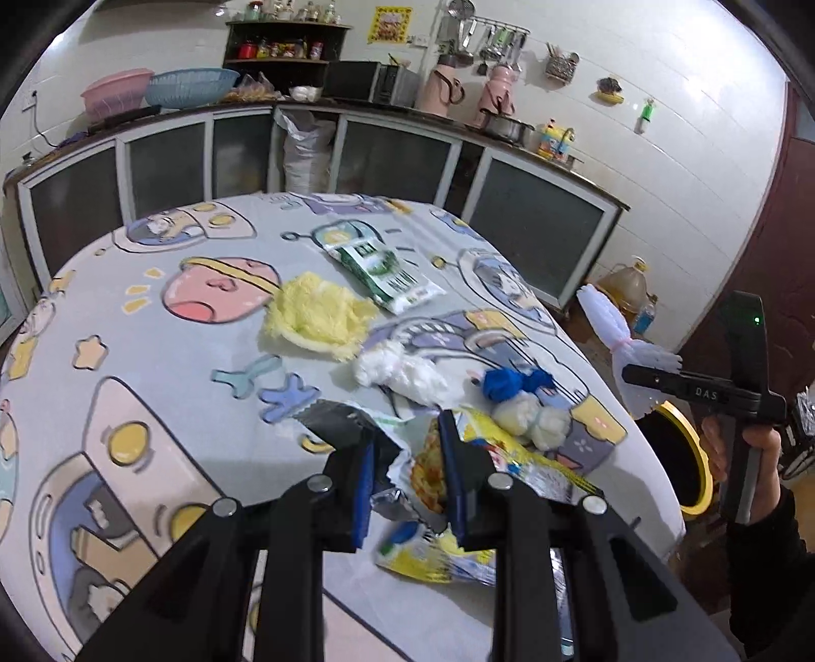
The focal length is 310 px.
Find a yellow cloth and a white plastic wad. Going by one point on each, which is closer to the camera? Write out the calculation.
Yellow cloth: pixel (316, 319), depth ≈ 30.9 cm
White plastic wad: pixel (403, 375), depth ≈ 27.6 cm
Comparison: 27.6 < 30.9
Answer: white plastic wad
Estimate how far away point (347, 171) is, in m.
1.387
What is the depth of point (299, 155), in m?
1.378
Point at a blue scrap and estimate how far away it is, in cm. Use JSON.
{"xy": [510, 382], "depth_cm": 28.5}
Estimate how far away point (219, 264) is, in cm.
36.3
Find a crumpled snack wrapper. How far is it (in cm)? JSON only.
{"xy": [426, 471], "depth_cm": 9.8}
